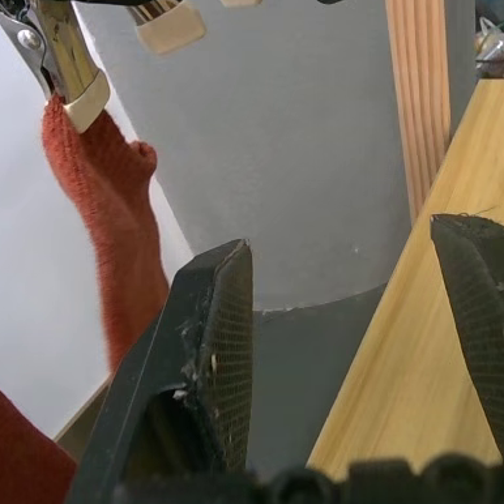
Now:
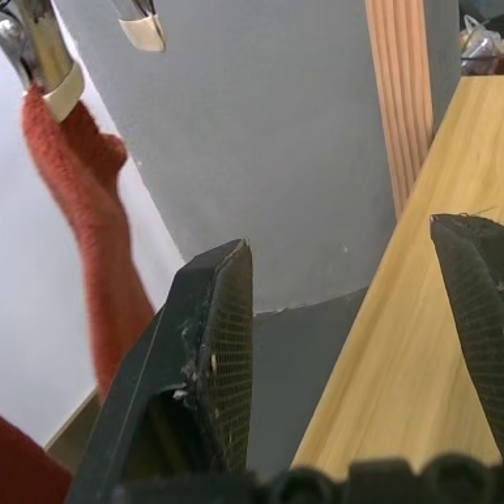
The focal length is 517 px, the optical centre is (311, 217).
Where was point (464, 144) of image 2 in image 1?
[481, 147]
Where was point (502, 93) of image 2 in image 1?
out of view
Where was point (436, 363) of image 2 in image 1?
[453, 366]
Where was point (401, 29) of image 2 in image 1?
[421, 31]
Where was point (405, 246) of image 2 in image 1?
[422, 248]
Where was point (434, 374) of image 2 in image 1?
[450, 376]
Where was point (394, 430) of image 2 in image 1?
[410, 431]
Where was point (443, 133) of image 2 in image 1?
[460, 136]
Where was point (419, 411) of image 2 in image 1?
[435, 413]
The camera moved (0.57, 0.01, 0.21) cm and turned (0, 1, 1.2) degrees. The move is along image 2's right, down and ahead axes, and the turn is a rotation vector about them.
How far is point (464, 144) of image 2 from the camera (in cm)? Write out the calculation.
Match in image 1: (481, 147)
Lens distortion: small
With the camera's turn undone = (481, 147) rotated by (0, -1, -1.2) degrees = (470, 144)
Shift in x = 470 - 464 = 6 px, too small to triangulate
Estimated depth ≈ 41.1 cm
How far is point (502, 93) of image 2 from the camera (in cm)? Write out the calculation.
Match in image 1: out of view, so can't triangulate
Estimated depth ≈ 46.2 cm
